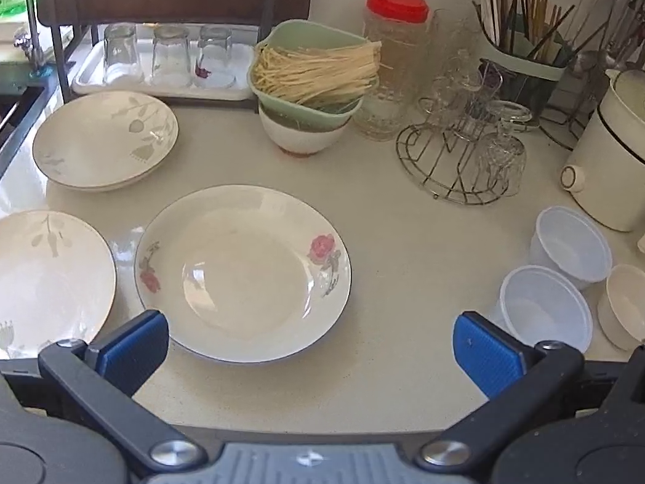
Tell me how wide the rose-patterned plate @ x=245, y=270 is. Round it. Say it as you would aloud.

Twenty centimetres

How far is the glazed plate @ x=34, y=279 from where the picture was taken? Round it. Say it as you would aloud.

Forty centimetres

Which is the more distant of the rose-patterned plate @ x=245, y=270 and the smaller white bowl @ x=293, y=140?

The smaller white bowl

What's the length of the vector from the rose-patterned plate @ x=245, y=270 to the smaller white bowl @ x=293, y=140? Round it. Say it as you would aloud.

Seventeen centimetres

